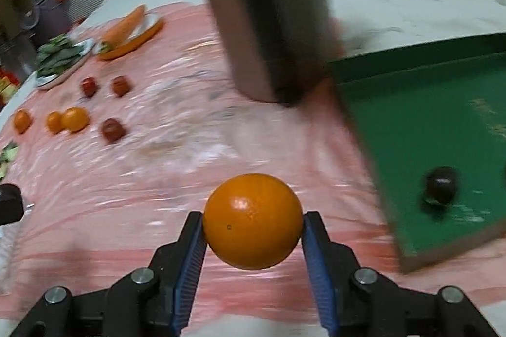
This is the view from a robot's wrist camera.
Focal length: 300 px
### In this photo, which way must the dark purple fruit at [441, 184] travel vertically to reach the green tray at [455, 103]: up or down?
up

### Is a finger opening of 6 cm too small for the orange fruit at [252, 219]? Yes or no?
no

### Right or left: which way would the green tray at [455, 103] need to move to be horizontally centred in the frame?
left

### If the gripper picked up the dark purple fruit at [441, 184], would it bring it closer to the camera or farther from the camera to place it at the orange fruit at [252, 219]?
closer

